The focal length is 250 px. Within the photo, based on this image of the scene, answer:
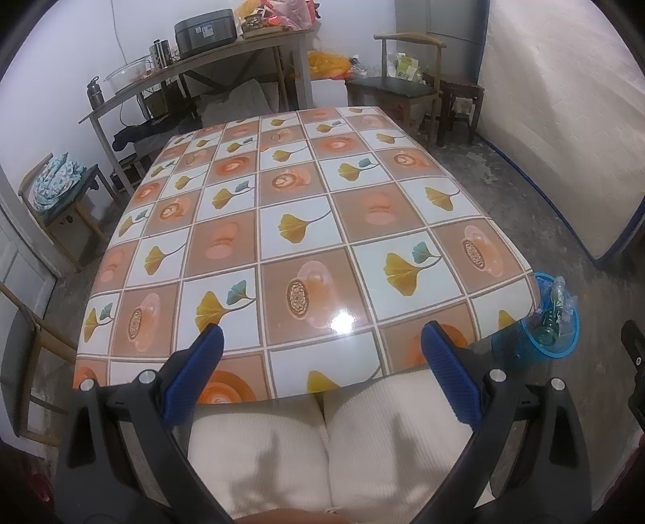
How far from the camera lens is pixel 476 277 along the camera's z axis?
225 millimetres

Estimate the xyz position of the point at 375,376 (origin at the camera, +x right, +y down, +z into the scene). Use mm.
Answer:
(44, 100, 187)

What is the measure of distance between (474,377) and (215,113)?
5.030ft

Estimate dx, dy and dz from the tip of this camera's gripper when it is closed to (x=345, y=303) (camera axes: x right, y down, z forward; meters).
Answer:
(0.021, 0.008, 0.094)

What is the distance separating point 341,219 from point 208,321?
0.188 m

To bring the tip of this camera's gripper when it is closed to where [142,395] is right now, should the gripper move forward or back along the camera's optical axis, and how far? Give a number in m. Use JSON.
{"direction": "back", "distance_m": 0.078}

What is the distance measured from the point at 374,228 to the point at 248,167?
257 millimetres

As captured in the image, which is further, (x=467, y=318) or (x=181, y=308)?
(x=181, y=308)

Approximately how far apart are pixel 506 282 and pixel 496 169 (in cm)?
139.2

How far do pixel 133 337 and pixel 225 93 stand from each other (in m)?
1.575

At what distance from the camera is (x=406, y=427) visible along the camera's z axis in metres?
0.158

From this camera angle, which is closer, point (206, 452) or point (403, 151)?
point (206, 452)

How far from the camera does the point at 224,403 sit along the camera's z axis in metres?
0.174

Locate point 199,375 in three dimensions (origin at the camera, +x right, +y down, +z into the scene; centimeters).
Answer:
(-4.9, 4.7, 8.1)

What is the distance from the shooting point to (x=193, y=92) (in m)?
1.552

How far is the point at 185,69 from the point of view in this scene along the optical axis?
68.2cm

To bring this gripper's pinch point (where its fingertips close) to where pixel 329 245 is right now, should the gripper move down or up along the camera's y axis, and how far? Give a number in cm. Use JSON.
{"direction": "up", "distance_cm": 4.7}

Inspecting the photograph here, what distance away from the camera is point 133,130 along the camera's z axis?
926 millimetres

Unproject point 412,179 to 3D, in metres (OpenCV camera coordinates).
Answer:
(0.130, -0.114, 0.335)

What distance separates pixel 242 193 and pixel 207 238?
0.310 feet

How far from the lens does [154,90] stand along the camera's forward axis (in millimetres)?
1197

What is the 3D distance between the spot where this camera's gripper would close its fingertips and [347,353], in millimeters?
83

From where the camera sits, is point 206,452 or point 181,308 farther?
point 181,308

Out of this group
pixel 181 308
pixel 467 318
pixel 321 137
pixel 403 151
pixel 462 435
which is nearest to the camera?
pixel 462 435

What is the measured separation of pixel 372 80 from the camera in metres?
1.064

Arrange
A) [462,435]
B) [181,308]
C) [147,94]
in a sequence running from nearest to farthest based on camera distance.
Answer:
[462,435] → [181,308] → [147,94]

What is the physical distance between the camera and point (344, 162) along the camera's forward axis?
37.9 cm
